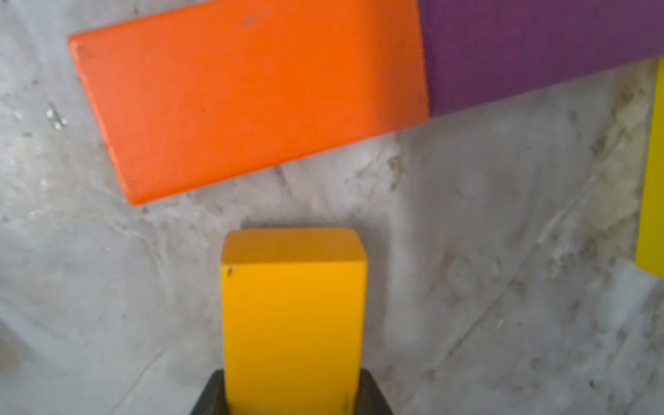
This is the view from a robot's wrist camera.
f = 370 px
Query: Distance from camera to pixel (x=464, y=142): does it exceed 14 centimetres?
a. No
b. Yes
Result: a. No
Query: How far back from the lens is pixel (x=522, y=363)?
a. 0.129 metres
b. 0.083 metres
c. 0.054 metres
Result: a. 0.129 metres
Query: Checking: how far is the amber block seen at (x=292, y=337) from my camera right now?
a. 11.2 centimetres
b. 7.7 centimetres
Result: b. 7.7 centimetres
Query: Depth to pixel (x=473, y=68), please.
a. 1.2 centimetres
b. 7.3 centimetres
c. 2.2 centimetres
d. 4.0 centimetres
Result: b. 7.3 centimetres
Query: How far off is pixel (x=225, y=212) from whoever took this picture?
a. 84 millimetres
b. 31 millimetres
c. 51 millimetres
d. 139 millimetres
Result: a. 84 millimetres
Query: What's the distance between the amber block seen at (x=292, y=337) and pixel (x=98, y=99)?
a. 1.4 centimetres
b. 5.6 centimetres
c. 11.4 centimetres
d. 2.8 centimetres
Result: b. 5.6 centimetres
